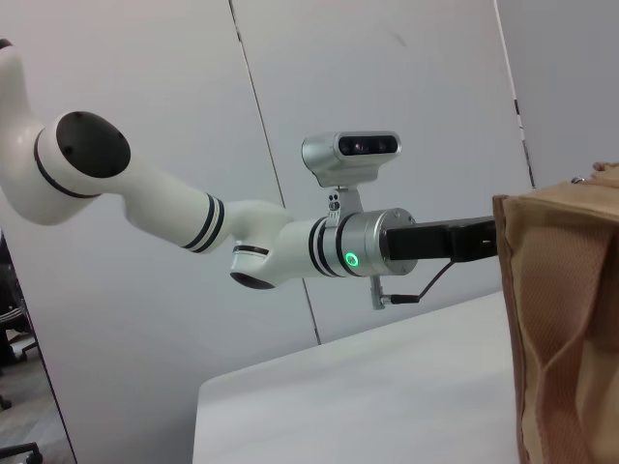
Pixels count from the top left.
### please estimate depth for the surface at x=4, y=364
Round it.
419 cm.

### The surface at x=10, y=181 and the surface at x=166, y=439: which one is nearer to the camera?
The surface at x=10, y=181.

### How far apart are the surface at x=282, y=160 and the surface at x=4, y=364 in real space, point to point? Round it.
407 cm.

